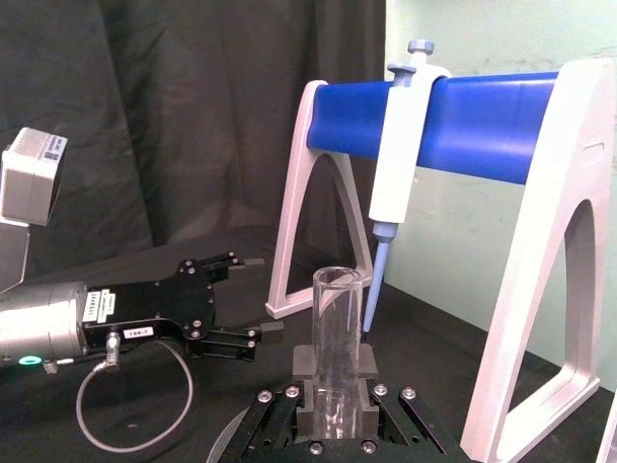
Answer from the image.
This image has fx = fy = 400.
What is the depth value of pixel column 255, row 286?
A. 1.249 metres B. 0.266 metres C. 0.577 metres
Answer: C
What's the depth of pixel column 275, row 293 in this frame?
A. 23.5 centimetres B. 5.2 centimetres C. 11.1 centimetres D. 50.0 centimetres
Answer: D
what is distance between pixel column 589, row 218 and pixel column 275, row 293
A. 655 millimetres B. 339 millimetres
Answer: B
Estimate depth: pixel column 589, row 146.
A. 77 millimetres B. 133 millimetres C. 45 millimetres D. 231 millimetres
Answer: D
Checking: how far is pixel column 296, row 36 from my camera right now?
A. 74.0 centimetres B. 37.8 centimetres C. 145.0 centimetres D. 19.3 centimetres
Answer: A
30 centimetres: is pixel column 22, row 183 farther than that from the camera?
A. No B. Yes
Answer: A
